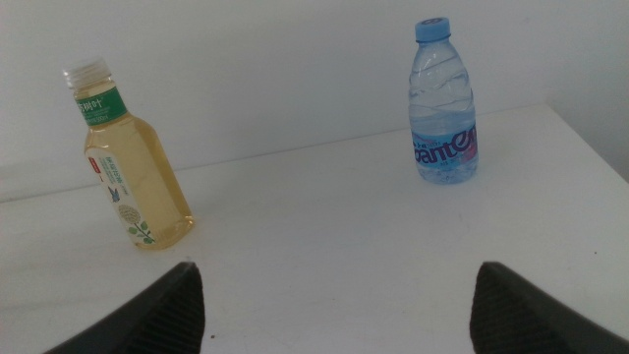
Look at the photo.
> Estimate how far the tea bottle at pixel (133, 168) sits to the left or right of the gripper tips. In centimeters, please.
left 18.8cm
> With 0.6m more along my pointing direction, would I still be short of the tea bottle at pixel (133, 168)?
nope
